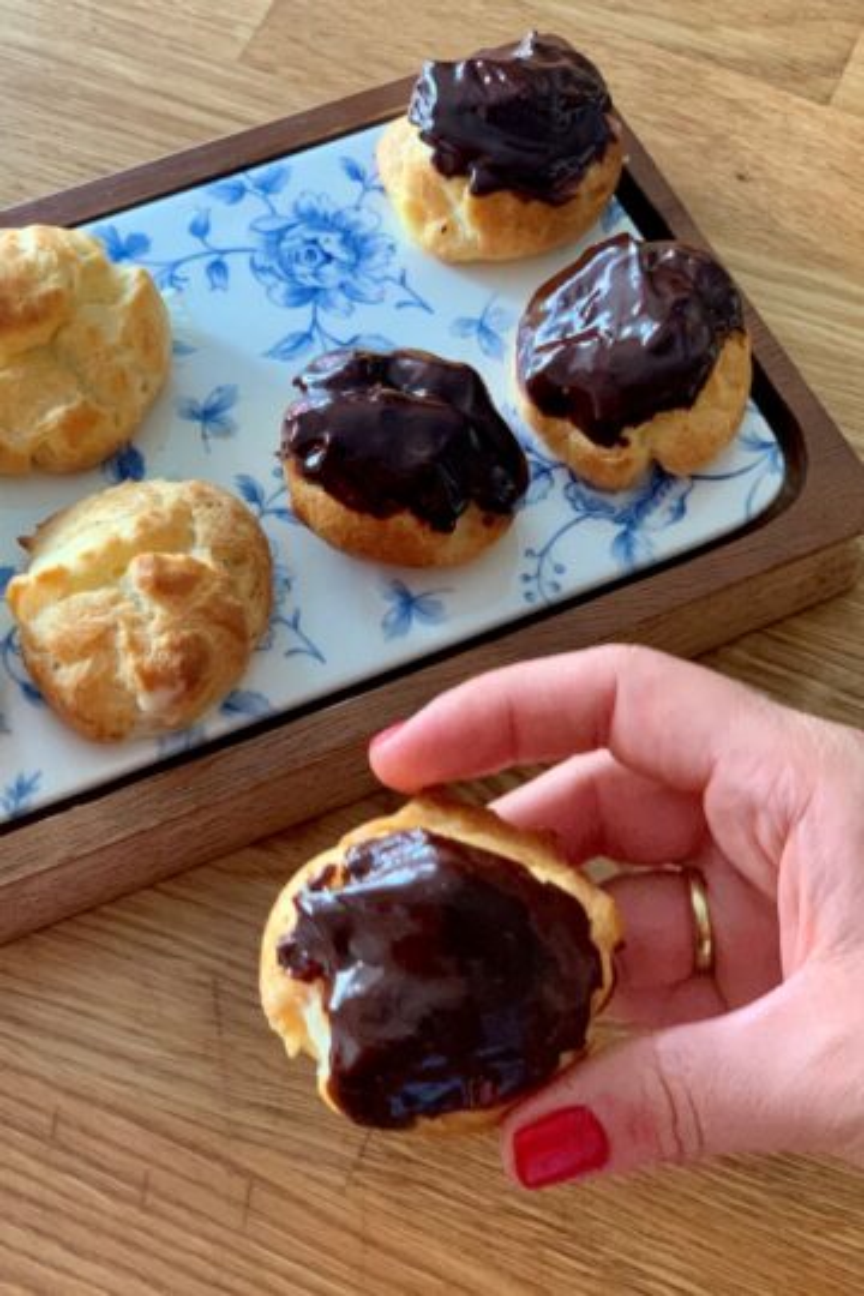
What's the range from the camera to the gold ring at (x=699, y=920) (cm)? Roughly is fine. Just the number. 43
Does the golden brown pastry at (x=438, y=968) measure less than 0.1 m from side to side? Yes
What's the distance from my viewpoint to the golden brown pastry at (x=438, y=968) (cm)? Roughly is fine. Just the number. 36
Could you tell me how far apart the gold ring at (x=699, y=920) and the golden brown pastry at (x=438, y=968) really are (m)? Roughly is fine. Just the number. 0.09
